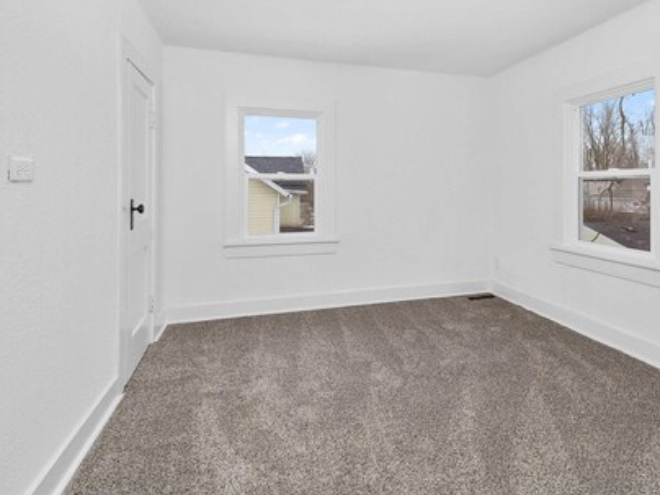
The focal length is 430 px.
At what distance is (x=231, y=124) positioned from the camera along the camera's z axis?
384 cm

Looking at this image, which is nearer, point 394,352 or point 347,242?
point 394,352

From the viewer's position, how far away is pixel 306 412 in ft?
7.86

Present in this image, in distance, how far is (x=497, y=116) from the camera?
4.29m

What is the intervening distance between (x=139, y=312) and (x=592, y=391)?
288 centimetres

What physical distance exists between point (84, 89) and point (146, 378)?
68.1 inches

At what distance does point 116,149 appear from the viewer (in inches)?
96.4

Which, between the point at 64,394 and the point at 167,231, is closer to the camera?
the point at 64,394

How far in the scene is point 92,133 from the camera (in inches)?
83.6

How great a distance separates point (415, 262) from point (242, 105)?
2.28 m

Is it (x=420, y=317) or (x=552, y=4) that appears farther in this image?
(x=420, y=317)

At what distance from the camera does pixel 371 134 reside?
4.18 meters

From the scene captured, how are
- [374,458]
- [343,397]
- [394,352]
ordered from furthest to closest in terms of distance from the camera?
[394,352] > [343,397] > [374,458]

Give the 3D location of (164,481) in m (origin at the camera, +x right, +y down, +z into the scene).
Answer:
(-0.63, 0.90, 1.93)

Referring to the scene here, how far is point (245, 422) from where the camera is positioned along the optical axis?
2.33 m

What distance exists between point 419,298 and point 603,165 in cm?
213

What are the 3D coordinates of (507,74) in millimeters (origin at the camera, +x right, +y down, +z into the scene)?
(1819, -1772, 4052)

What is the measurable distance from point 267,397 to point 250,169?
2208mm

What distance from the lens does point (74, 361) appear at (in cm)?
208

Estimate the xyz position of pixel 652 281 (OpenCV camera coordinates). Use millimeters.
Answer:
(2115, 221, 2653)

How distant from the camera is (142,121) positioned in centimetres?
310

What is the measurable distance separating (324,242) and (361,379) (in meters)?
1.70

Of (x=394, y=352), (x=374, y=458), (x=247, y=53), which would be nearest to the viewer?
(x=374, y=458)
